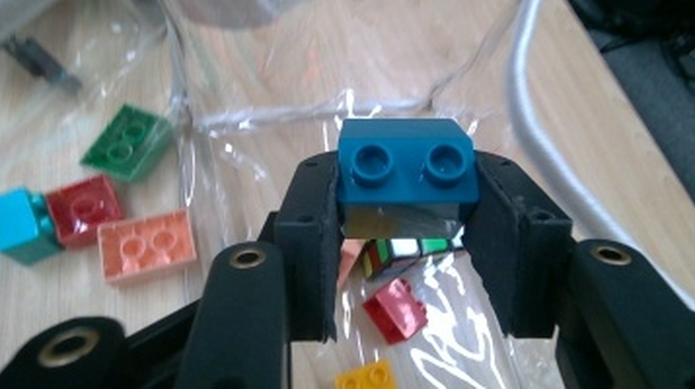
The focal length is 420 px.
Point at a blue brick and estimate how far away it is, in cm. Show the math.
Pixel: (22, 226)
Edges: (8, 193), (33, 260)
Span in the image = √((33 − 8)² + (260 − 193)²) = 72 px
Physical span ≈ 3.9 cm
Depth = focal length × physical span / span in the image = 420 × 3.9 / 72 = 22.8 cm
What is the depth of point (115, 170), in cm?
25.5
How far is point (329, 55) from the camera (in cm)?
35.9
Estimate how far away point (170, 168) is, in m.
0.281
